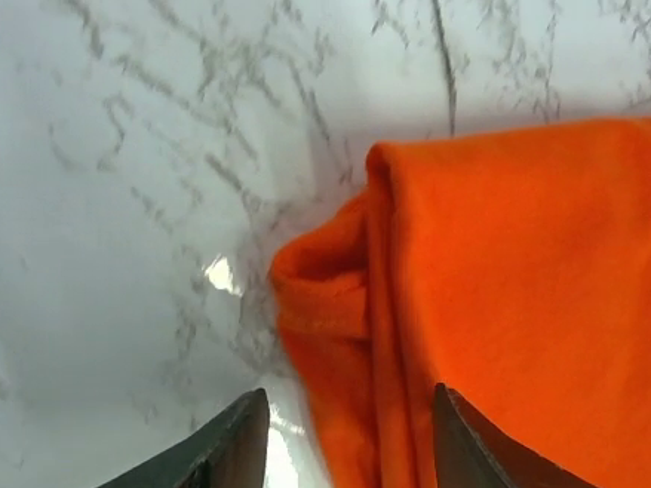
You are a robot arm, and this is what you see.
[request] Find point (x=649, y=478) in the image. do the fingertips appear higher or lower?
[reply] Higher.
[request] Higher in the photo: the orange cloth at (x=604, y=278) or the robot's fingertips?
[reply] The orange cloth at (x=604, y=278).
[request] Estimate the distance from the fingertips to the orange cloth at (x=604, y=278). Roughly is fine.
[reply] 90 mm.
